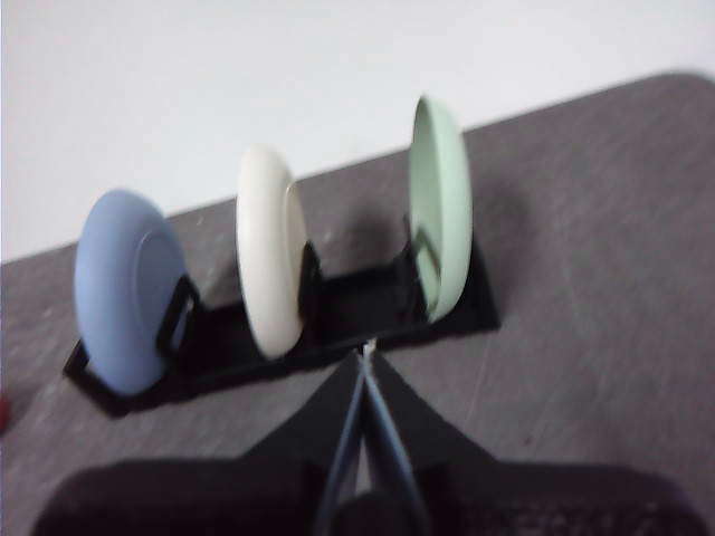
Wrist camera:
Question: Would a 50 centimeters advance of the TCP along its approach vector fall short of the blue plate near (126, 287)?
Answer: Nope.

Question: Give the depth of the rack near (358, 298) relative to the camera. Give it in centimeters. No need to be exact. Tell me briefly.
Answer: Somewhere near 54 centimeters.

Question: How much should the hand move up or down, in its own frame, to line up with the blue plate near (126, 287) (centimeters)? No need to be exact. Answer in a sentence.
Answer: The gripper should go 10 centimeters down.

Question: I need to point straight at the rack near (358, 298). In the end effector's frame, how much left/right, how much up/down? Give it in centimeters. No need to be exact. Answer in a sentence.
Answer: It's 1 centimeter left and 16 centimeters down in the gripper's frame.

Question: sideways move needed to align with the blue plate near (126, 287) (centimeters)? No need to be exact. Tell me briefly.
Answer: Probably 20 centimeters left.

